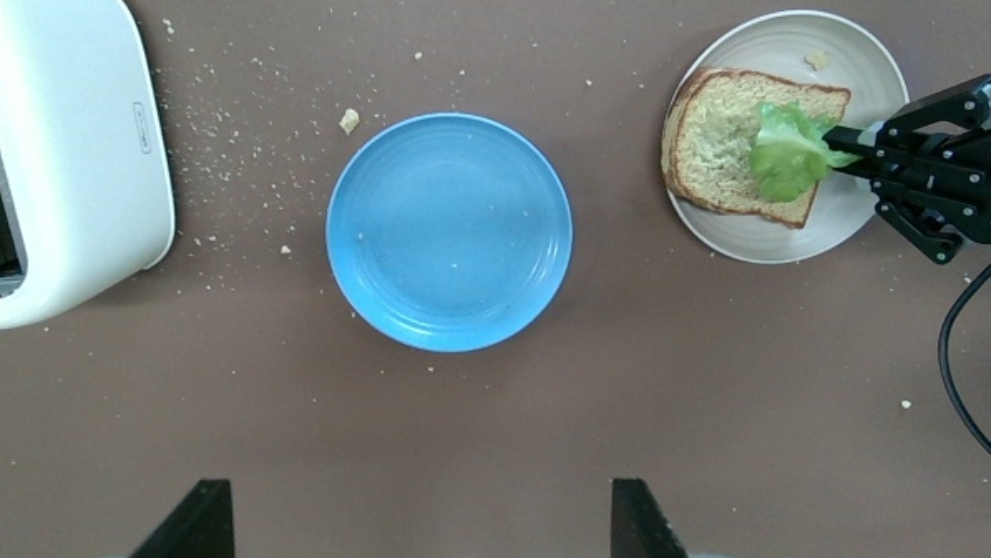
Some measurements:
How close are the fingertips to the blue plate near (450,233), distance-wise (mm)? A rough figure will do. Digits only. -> 380
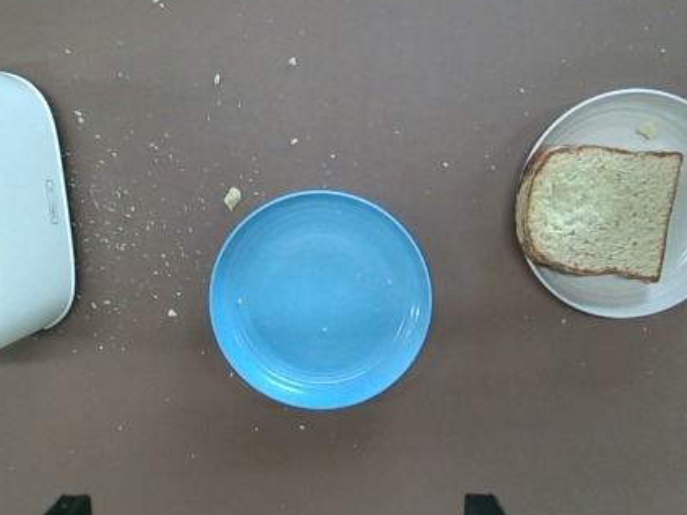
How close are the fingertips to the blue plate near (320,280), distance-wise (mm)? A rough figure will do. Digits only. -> 414
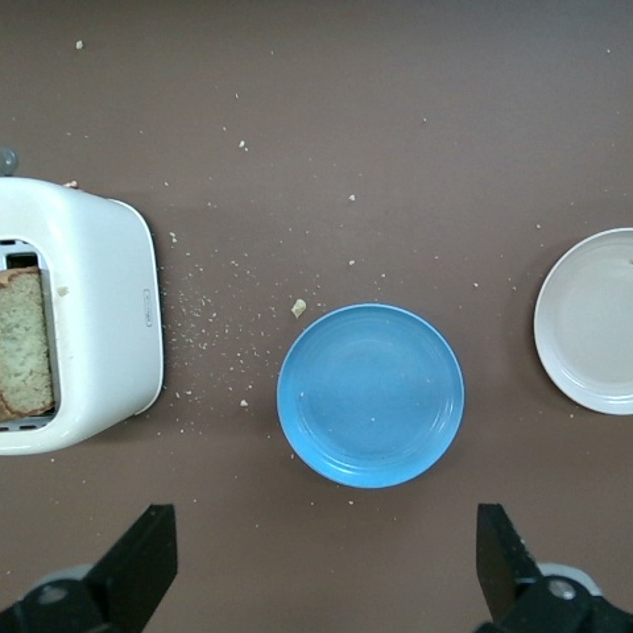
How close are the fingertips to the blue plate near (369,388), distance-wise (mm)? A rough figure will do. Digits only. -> 394
